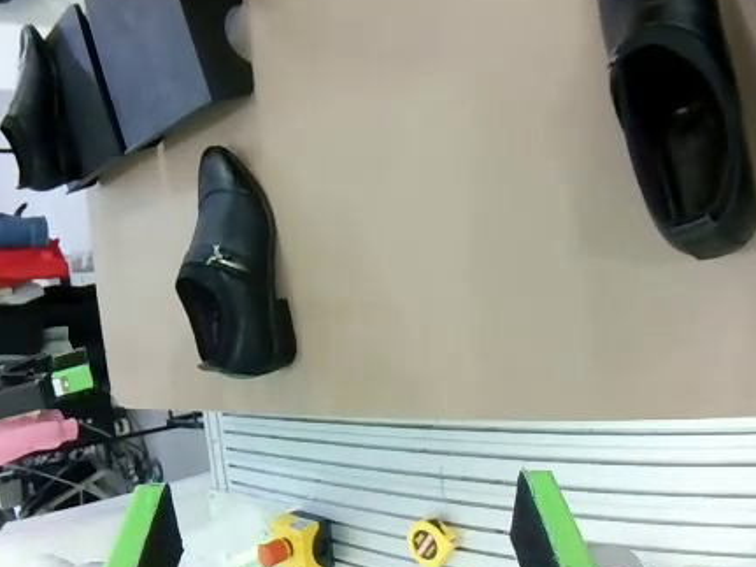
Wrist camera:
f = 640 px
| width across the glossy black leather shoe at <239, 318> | 100 mm |
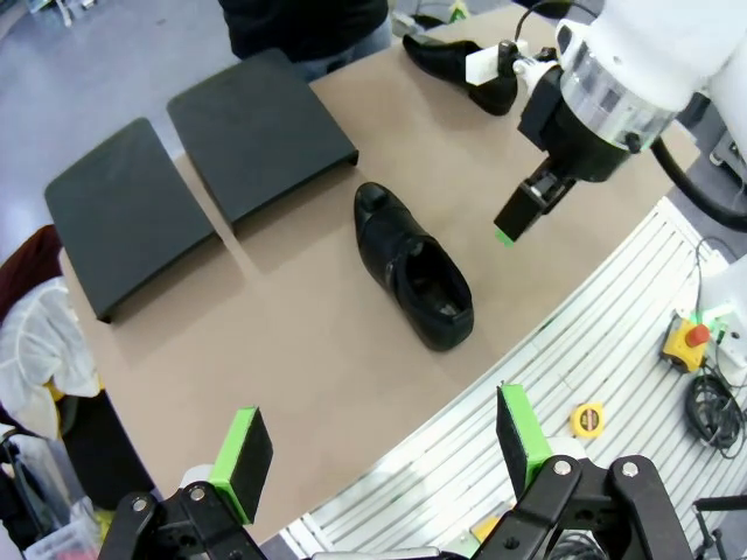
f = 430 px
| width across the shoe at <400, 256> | 94 mm |
